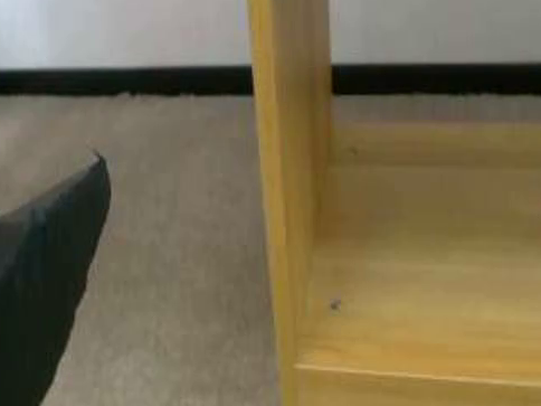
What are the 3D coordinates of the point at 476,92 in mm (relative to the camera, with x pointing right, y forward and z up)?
(402, 1037, 162)

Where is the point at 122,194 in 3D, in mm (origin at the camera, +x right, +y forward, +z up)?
(-250, 932, 12)

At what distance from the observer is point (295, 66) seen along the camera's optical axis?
1.591 ft

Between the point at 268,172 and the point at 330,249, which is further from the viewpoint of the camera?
the point at 330,249

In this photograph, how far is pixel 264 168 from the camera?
433 millimetres

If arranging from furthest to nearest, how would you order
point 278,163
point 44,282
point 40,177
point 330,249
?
point 40,177 → point 330,249 → point 278,163 → point 44,282

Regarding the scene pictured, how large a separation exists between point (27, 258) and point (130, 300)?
2.258 feet

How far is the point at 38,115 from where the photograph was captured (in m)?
1.172

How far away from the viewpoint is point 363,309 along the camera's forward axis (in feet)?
1.816

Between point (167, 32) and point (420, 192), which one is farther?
point (167, 32)

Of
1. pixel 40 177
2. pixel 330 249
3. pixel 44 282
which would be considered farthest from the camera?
pixel 40 177

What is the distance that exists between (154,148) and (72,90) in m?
0.316

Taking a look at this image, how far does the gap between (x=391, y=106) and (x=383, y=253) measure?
474 mm

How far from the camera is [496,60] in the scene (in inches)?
39.74

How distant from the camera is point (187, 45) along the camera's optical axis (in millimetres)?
1125

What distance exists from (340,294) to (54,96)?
35.63 inches

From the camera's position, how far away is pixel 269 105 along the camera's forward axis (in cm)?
40.8

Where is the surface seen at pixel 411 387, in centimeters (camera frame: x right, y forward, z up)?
(13.0, 49.6, -12.7)

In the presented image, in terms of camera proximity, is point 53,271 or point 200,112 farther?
point 200,112

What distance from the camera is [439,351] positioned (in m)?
0.505

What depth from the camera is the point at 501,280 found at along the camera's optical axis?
0.559 meters

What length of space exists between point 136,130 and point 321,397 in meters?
0.687

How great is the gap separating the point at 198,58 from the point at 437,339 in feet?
2.508
